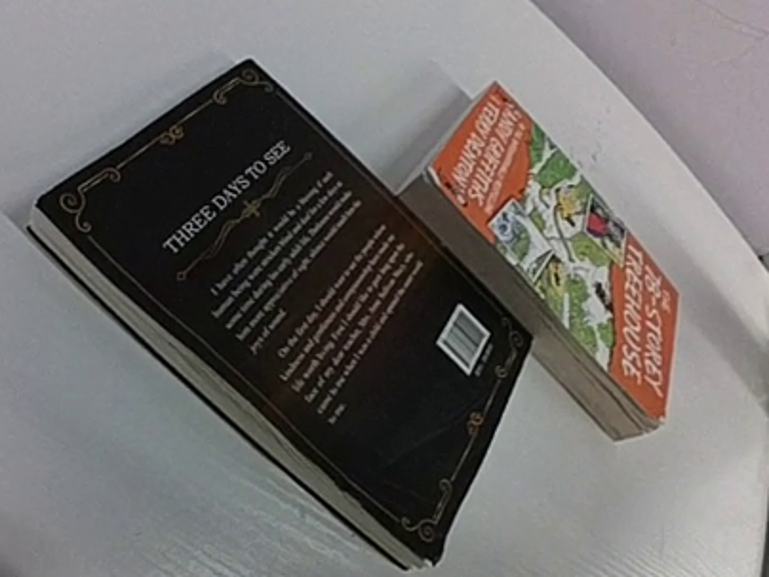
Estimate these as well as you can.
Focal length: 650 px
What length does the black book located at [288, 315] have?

Approx. 21.0 cm

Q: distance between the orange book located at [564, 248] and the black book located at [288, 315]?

Approx. 18.0 cm

